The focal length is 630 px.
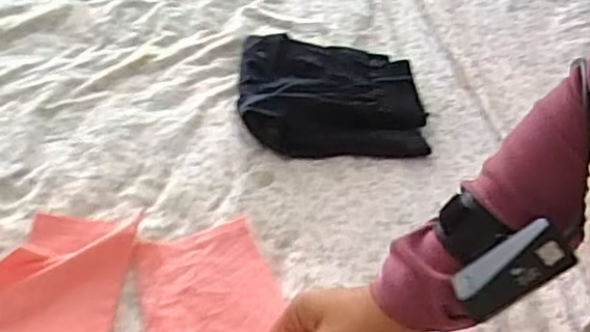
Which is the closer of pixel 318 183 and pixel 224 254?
pixel 224 254

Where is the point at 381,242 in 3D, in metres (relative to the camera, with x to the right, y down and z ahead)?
(0.089, 0.078, 0.641)

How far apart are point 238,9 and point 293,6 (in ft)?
0.313

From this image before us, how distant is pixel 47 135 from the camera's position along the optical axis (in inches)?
28.49

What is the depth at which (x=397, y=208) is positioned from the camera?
2.248 feet

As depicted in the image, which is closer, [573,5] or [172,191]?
[172,191]

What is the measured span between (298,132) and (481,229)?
36.9 cm

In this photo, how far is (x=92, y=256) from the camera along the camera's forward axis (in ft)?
1.915

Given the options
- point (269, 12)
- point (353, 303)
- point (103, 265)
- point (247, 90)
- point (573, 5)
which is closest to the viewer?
point (353, 303)

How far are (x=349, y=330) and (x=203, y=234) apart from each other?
246 mm

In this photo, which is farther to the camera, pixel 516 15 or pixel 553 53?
pixel 516 15

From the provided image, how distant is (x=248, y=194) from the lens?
2.234 feet

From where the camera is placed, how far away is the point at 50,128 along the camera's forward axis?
734 mm

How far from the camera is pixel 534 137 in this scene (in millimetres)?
393

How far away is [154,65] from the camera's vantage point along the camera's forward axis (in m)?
0.877

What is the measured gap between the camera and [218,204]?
662 millimetres

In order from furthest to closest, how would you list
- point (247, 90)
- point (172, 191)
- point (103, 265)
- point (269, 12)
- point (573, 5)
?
point (269, 12) → point (573, 5) → point (247, 90) → point (172, 191) → point (103, 265)

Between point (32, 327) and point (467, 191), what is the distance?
1.226 feet

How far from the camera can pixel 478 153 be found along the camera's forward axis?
0.771m

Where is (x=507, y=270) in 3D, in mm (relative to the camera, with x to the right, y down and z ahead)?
(122, 60, 361)

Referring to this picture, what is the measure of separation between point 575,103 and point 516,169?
5.3cm

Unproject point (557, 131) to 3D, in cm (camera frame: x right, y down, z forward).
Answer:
(16.2, -2.1, 38.8)

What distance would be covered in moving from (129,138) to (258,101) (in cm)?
15.9
